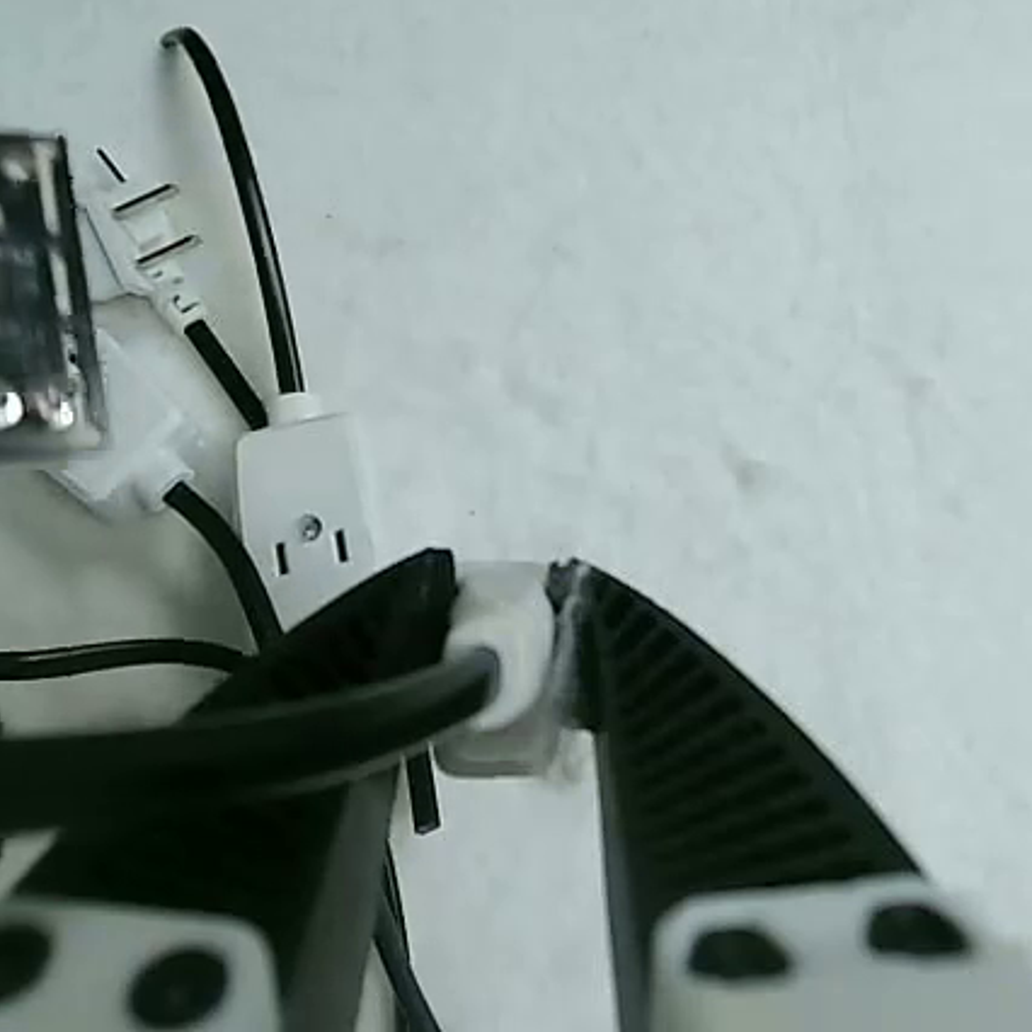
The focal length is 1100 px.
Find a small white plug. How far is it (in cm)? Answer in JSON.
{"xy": [122, 480], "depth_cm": 23.6}
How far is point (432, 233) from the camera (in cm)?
27.4
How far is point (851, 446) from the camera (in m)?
0.25
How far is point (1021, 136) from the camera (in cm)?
28.3
